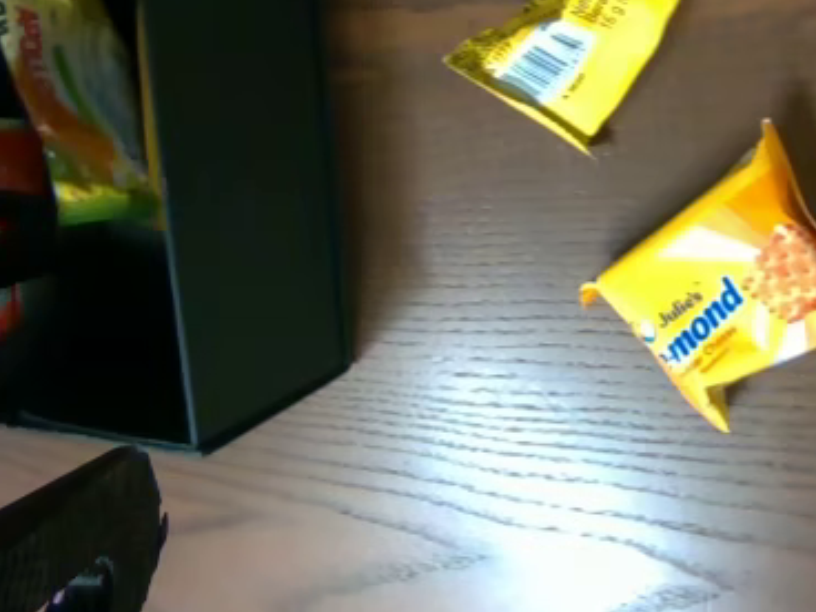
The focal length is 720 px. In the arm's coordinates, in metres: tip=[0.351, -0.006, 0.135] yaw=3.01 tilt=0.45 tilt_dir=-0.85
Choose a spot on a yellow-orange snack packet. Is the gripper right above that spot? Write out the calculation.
Yellow-orange snack packet: at (737, 293)
Spot straight below the gripper: (644, 301)
Error right in the picture ≈ 0.027 m
Error up in the picture ≈ 0.005 m
Picture right, in the arm's axes = (cos(yaw), sin(yaw)) = (cos(3.01), sin(3.01)) = (-0.991, 0.131)
Picture up, in the arm's axes = (-sin(yaw), cos(yaw)) = (-0.131, -0.991)
Move = error right × picture right + error up × picture up = 0.027 × (-0.991, 0.131) + 0.005 × (-0.131, -0.991) = (-0.027, -0.001) m
Target = tip + move = (0.351, -0.006) + (-0.027, -0.001) = (0.324, -0.007) m
Distance to move = √((-0.027)² + (-0.001)²) = 0.027 m
Lined up (within 0.02 m)? 0.027 ≥ 0.02, so no
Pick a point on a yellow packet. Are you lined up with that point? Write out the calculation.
Yellow packet: at (63, 47)
Spot straight below the gripper: (644, 301)
Error right in the picture ≈ -0.209 m
Error up in the picture ≈ 0.079 m
Picture right, in the arm's axes = (cos(yaw), sin(yaw)) = (cos(3.01), sin(3.01)) = (-0.991, 0.131)
Picture up, in the arm's axes = (-sin(yaw), cos(yaw)) = (-0.131, -0.991)
Move = error right × picture right + error up × picture up = -0.209 × (-0.991, 0.131) + 0.079 × (-0.131, -0.991) = (0.197, -0.106) m
Target = tip + move = (0.351, -0.006) + (0.197, -0.106) = (0.548, -0.112) m
Distance to move = √(0.197² + (-0.106)²) = 0.224 m
Lined up (within 0.02 m)? 0.224 ≥ 0.02, so no
